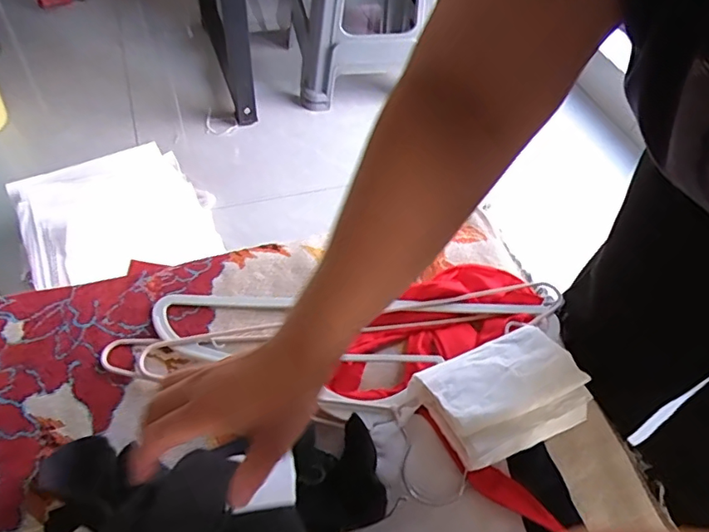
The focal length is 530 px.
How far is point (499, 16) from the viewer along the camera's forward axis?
9.88 inches

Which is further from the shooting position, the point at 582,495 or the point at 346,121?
the point at 346,121

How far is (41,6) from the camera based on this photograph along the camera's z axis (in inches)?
62.57

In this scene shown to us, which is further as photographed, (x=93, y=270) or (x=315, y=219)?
(x=315, y=219)

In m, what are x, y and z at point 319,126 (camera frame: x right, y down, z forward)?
(-0.097, -0.385, 1.453)

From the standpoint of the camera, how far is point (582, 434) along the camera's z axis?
0.503 metres

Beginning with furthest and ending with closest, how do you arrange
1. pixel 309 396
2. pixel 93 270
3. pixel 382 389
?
pixel 93 270
pixel 382 389
pixel 309 396

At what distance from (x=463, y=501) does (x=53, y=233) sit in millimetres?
905

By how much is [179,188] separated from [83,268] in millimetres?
264

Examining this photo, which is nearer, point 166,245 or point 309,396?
point 309,396

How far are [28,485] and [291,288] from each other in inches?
10.89

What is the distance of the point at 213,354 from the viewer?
49.1cm

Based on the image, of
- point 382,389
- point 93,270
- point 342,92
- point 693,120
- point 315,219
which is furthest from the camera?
point 342,92

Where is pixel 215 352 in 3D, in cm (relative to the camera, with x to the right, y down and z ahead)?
(-13.0, 8.1, 49.2)

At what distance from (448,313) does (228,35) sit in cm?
89.4

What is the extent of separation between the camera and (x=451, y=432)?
442mm

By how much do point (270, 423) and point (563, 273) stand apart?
74.7 centimetres

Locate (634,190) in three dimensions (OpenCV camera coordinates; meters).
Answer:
(0.262, -0.070, 0.493)

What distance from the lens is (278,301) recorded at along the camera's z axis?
0.531 meters

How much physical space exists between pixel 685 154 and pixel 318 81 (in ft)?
4.121

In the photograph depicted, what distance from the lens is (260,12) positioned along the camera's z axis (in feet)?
6.209

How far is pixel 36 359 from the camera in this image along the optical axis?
474mm

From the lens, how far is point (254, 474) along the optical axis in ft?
1.087
